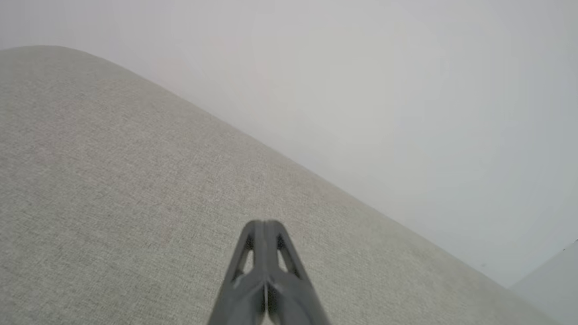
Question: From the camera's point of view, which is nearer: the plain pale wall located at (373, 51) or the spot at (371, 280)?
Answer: The spot at (371, 280), by the look of it.

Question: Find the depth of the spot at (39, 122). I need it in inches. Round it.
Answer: Somewhere near 10 in.

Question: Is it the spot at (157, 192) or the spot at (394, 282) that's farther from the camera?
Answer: It would be the spot at (394, 282).

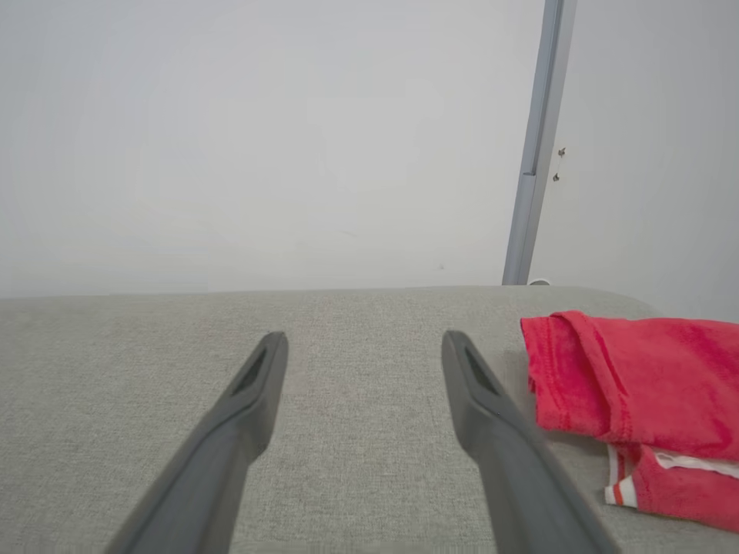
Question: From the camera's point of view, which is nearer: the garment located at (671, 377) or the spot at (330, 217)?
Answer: The garment located at (671, 377), by the look of it.

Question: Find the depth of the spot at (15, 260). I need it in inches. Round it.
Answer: Somewhere near 23 in.

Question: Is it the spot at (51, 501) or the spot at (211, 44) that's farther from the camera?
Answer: It would be the spot at (211, 44).

